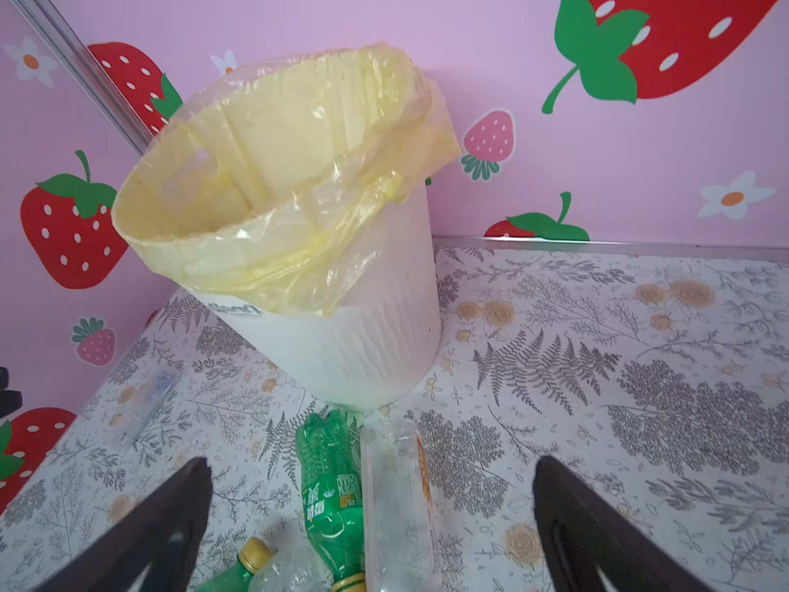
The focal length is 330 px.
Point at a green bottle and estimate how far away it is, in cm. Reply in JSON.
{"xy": [333, 510], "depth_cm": 30.7}
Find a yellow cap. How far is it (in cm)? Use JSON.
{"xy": [254, 556], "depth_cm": 31.6}
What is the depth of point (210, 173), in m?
0.371
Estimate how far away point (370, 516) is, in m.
0.296
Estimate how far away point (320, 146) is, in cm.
40.4
